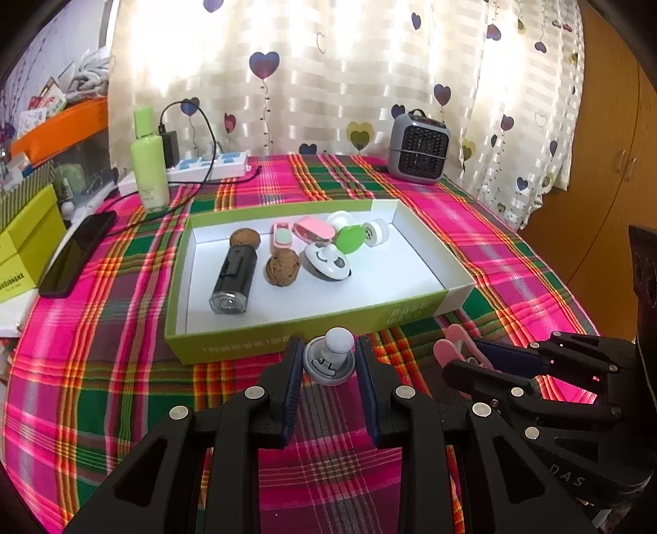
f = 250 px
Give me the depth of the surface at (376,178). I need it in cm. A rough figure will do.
44 centimetres

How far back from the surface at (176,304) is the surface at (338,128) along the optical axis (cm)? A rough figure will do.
37 centimetres

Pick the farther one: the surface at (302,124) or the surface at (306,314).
the surface at (302,124)

